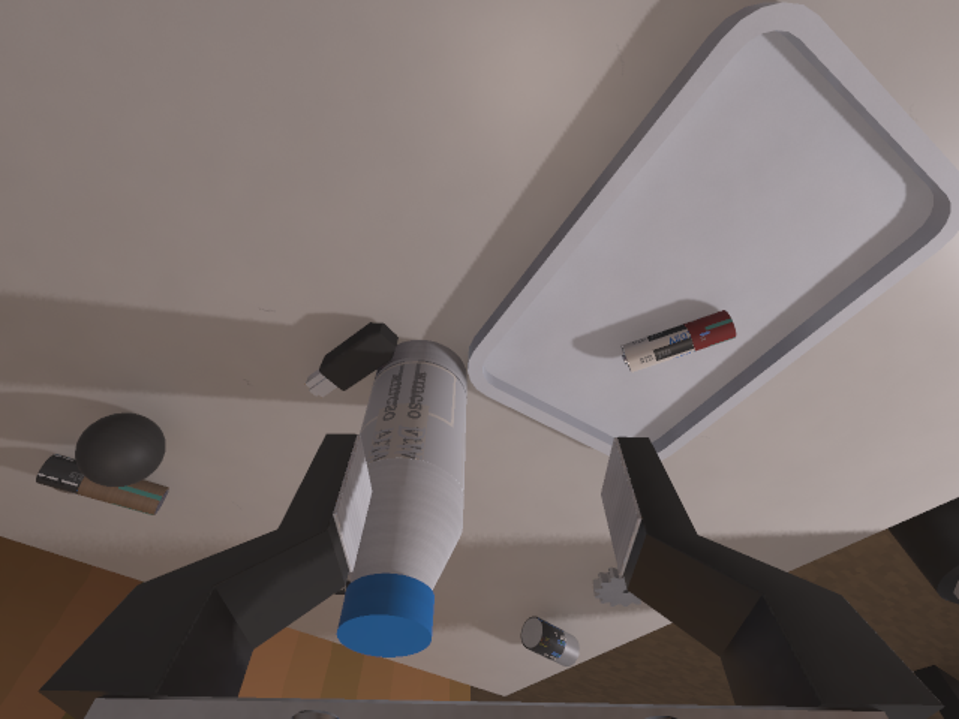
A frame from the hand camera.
Which way is the battery at (679, 340), left or right of the gripper jaws? Answer: Right
Estimate how far the bottle sits to the left or right of the gripper tips. Spell it out. Answer: Left by three centimetres
is the battery at (550, 641) on the gripper's right side
(Y/N) Answer: Y
How far does the gear sit to either side of the jaws? Spell it out. Answer: Right by ten centimetres
If the gripper were to line up with the ball, would it shift left or right? Answer: Left
My fingers vs the tray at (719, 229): how far apart, left to right? Spell it out. Answer: Right by ten centimetres
Which of the battery at (74, 481) or the plug is nearest the gripper's fingertips? Answer: The plug
